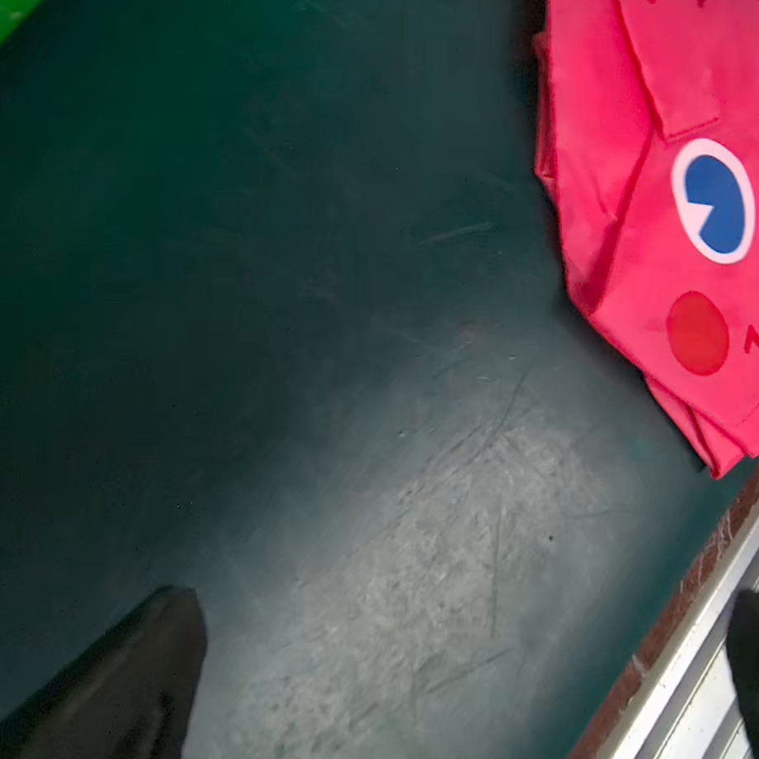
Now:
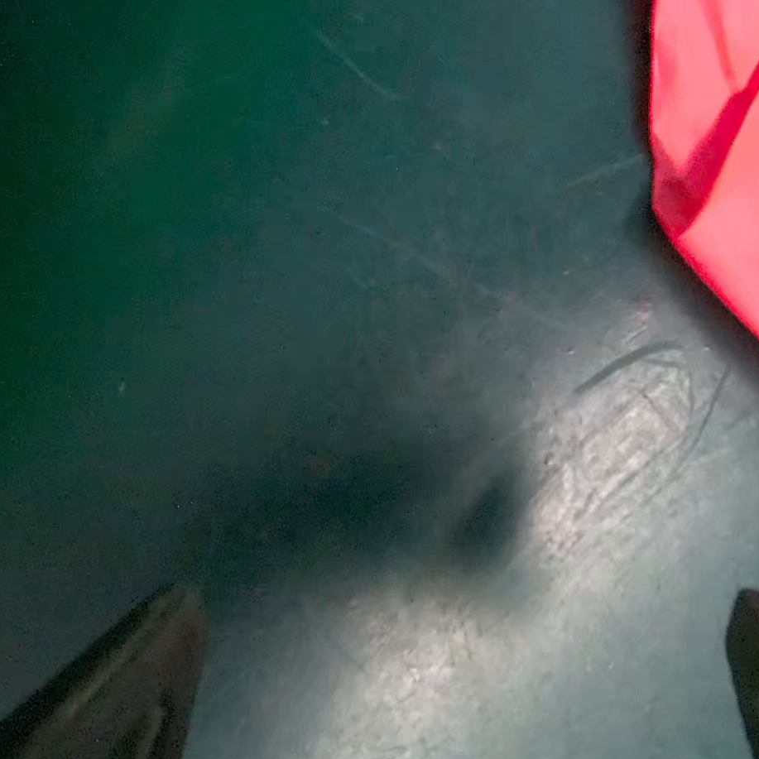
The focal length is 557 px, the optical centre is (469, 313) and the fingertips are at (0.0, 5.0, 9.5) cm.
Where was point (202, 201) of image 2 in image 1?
[154, 240]
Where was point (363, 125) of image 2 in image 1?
[276, 194]
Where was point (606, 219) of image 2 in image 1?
[448, 270]
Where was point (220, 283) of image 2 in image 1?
[165, 298]
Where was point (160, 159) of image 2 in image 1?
[123, 208]
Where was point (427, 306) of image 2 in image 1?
[317, 321]
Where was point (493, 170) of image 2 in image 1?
[368, 230]
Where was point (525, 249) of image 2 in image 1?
[389, 286]
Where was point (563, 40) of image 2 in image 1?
[418, 147]
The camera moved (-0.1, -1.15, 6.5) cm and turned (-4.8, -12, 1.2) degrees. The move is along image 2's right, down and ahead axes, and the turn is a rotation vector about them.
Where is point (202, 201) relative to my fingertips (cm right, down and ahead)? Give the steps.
Match in image 1: (154, 240)
Lens distortion: small
Without the rotation = (154, 240) rotated by (4.8, 12, -1.2) degrees = (289, 205)
Parallax in x = 289 − 202 = 87 px
Pixels from centre = 289 − 469 = -180 px
Depth = (focal length × move right − pixels from centre × move ahead) / parallax = (557 × (-0.1) − (-180) × 6.5) / 87 = (-55.7 − (-1170)) / 87 = 1114.3 / 87 = 12.8 cm
Right of the camera ≈ -6.2 cm
Down from the camera ≈ -2.4 cm
Offset = (right, down, depth) − fingertips = (-6.2, -2.4, 12.8) − (0.0, 5.0, 9.5) = (-6.2, -7.4, 3.3) cm
Between the fingers? no
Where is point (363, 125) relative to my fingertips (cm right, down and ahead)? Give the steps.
Match in image 1: (276, 194)
Lens distortion: small
Without the rotation = (276, 194) rotated by (4.8, 12, -1.2) degrees = (394, 154)
Parallax in x = 394 − 363 = 31 px
Pixels from centre = 394 − 469 = -75 px
Depth = (focal length × move right − pixels from centre × move ahead) / parallax = (557 × (-0.1) − (-75) × 6.5) / 31 = (-55.7 − (-487.5)) / 31 = 431.8 / 31 = 13.9 cm
Right of the camera ≈ -2.7 cm
Down from the camera ≈ -4.4 cm
Offset = (right, down, depth) − fingertips = (-2.7, -4.4, 13.9) − (0.0, 5.0, 9.5) = (-2.7, -9.4, 4.4) cm
Between the fingers? no
